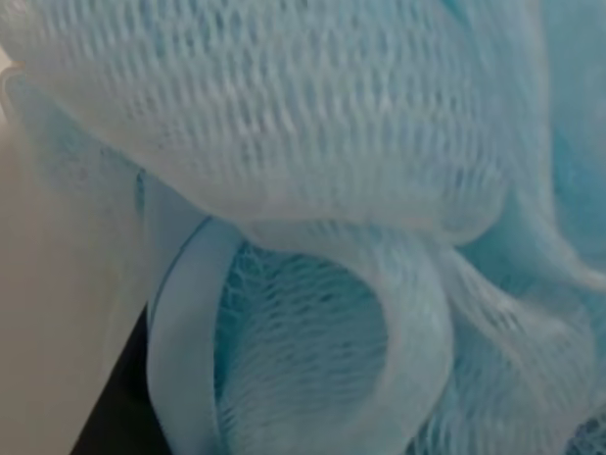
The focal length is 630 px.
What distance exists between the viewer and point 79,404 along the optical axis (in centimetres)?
15.5

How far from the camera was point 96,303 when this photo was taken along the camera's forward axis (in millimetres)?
164

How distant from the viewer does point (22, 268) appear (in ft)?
0.545

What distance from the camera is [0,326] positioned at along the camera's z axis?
6.31 inches

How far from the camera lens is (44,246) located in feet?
0.553

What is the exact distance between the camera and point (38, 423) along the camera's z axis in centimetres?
15.2
